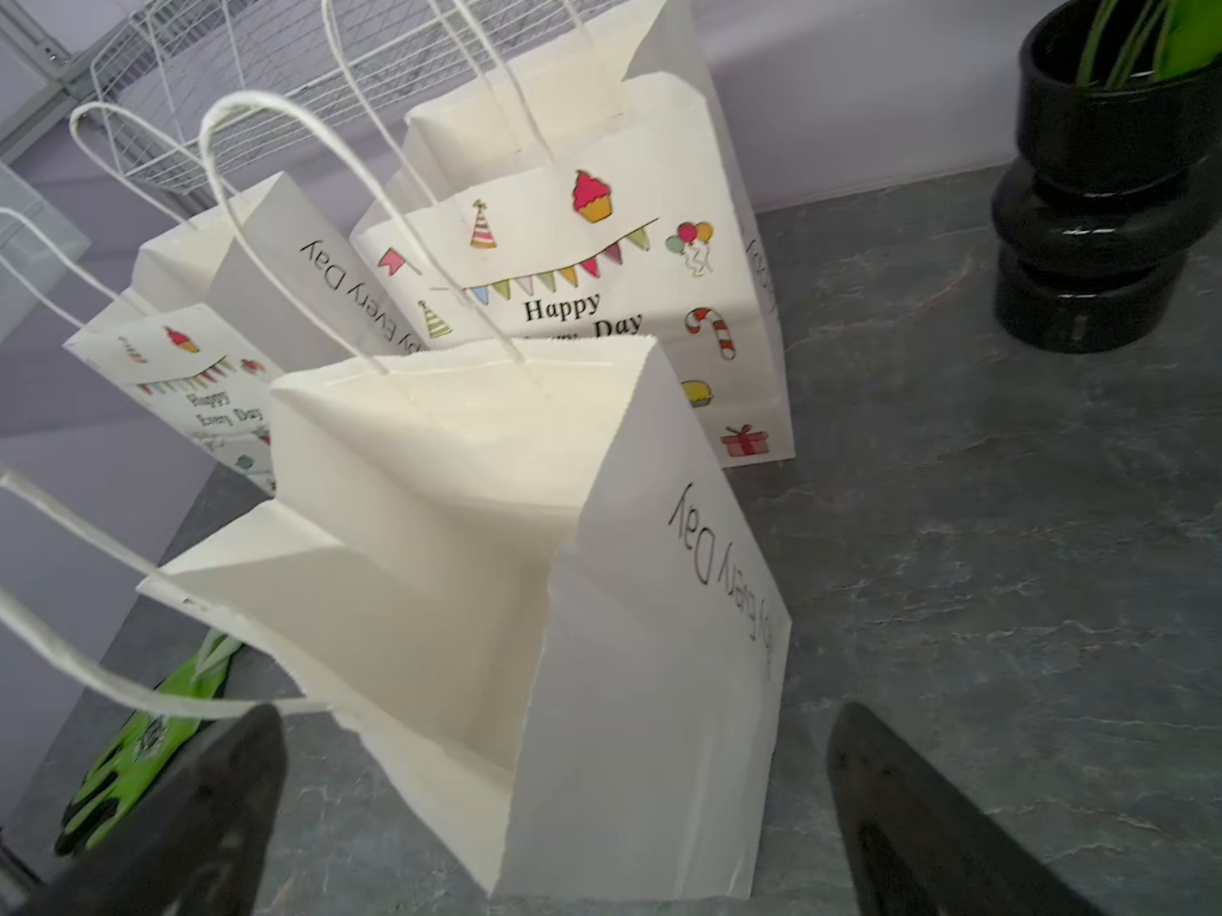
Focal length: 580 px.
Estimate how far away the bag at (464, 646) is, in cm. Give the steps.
Actual size ≈ 15.9 cm
Edge pixels: (464, 345), (464, 865)
Size in pixels = 865 − 345 = 520 px
Distance from the camera = focal length × actual size / size in pixels = 580 × 15.9 / 520 = 17.7 cm
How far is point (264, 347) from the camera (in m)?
0.435
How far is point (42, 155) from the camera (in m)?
0.705
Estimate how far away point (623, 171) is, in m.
0.264
